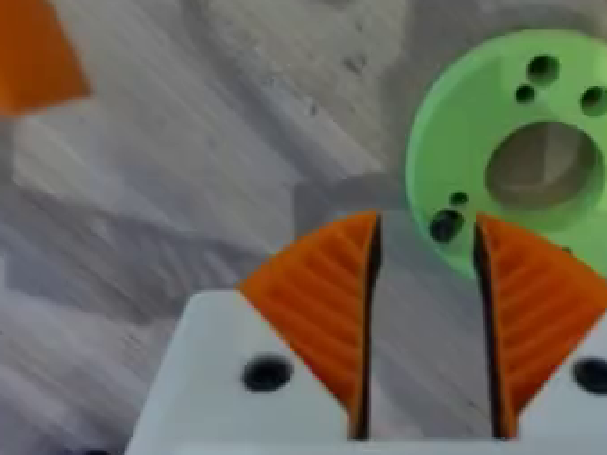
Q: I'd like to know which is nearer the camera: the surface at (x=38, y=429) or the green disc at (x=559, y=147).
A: The green disc at (x=559, y=147), I think.
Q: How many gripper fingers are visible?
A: There are two gripper fingers visible.
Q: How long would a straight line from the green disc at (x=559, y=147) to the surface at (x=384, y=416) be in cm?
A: Roughly 13.5 cm in a straight line.
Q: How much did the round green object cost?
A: The photo doesn't show its price, so I can't tell.
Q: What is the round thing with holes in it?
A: It is a flat green disc with a large hole and several smaller ones.
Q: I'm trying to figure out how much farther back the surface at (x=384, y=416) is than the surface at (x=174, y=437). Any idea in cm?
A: Roughly 14.1 cm.
